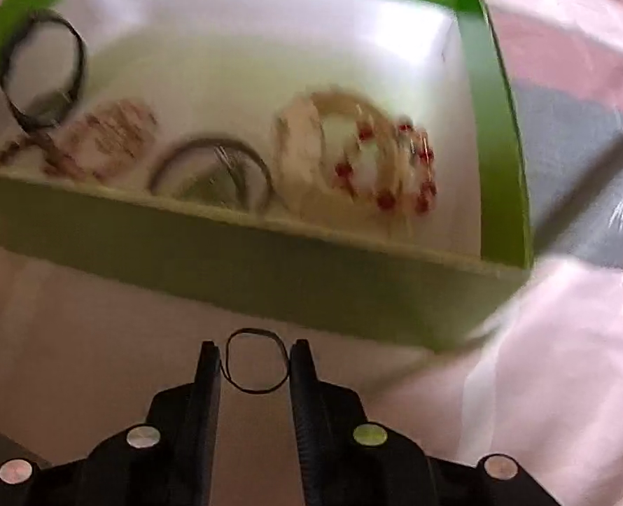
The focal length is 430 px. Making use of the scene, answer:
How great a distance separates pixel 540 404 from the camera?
0.526 feet

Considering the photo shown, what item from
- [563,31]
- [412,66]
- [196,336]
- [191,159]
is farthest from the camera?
[563,31]

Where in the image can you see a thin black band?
(256, 362)

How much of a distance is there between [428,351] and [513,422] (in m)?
0.050

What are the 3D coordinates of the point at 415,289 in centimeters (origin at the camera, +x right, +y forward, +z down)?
(3.1, 12.4, 1.1)

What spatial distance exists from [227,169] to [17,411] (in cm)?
15.0

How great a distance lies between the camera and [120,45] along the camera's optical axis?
25.4 centimetres

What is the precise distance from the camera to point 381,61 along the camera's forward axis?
25.5cm

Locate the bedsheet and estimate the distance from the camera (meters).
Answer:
(97, 349), 0.159 meters

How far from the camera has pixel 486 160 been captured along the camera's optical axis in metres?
0.160

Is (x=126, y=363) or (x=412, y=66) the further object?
(x=412, y=66)

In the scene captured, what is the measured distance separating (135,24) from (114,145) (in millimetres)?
126

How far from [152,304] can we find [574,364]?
0.192 metres

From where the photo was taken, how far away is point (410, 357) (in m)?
0.168

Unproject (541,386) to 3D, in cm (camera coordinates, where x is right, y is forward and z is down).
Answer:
(10.3, 16.4, 5.8)

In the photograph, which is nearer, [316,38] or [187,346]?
[187,346]

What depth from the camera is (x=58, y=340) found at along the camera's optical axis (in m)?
0.159

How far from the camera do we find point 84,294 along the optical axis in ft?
0.559

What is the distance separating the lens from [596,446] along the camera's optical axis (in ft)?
0.494
